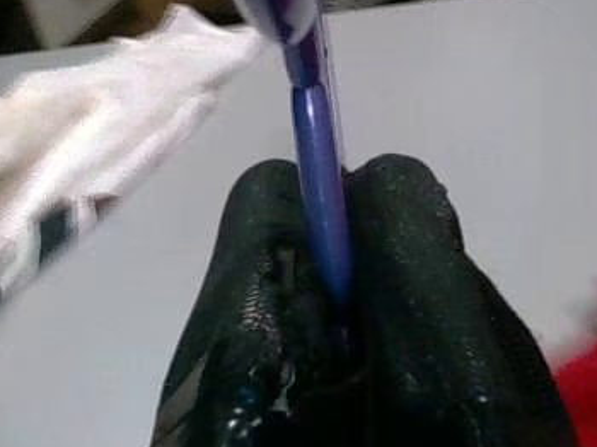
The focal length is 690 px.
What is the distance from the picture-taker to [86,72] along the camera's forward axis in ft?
1.93

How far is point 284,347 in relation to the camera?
6.4cm

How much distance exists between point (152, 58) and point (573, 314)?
1.415 ft

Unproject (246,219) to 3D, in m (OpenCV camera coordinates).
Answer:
(-0.006, -0.001, 0.077)

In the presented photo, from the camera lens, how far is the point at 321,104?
0.08m

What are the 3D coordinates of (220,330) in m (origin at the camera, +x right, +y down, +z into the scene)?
(-0.007, 0.010, 0.064)

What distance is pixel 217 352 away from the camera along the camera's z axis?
2.47 inches

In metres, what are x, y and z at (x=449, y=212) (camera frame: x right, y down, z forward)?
(0.018, -0.001, 0.081)

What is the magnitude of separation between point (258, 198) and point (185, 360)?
0.87 inches

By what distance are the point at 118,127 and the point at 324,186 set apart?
46.0cm

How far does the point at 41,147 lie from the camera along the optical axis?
504 millimetres

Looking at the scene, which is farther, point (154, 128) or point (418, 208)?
point (154, 128)

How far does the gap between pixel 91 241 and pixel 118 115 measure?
5.52 inches

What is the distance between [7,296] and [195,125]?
7.57 inches

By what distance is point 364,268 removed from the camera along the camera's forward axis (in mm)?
73

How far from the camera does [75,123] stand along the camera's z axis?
20.73 inches

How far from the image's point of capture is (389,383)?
0.06 metres

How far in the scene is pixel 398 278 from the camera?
69mm

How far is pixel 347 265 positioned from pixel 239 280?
0.48 inches

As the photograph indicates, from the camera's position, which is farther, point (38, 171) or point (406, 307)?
point (38, 171)

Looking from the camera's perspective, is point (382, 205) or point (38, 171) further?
point (38, 171)
